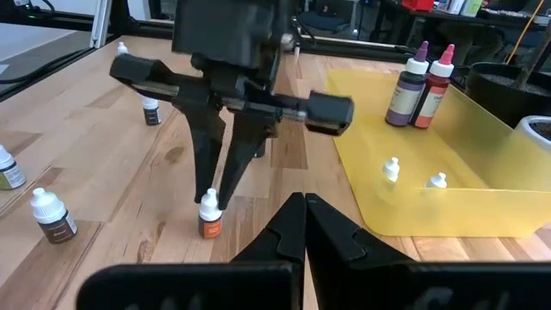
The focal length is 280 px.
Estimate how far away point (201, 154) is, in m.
0.21
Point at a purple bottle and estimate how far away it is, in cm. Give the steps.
Position in the image: (410, 85)
Edge pixels: (396, 125), (426, 41)
Size in the image = sqrt((426 - 396)^2 + (125 - 41)^2) = 89 px
Actual size: about 12.2 cm
Depth = focal length * actual size / size in the image = 280 * 12.2 / 89 = 38.4 cm
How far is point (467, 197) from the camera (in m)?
0.23
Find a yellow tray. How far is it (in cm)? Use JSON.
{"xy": [492, 203], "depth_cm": 23.2}
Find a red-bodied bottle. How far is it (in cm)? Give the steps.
Position in the image: (441, 70)
Edge pixels: (419, 127), (452, 44)
Size in the image = sqrt((452 - 419)^2 + (127 - 44)^2) = 89 px
Actual size: about 12.5 cm
Depth = focal length * actual size / size in the image = 280 * 12.5 / 89 = 39.3 cm
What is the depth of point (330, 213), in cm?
8.4
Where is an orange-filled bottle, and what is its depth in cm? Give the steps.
Position in the image: (209, 211)
Edge pixels: (199, 213), (221, 213)
Size in the image = 221 - 199 = 22 px
Actual size: about 1.8 cm
Depth = focal length * actual size / size in the image = 280 * 1.8 / 22 = 22.9 cm
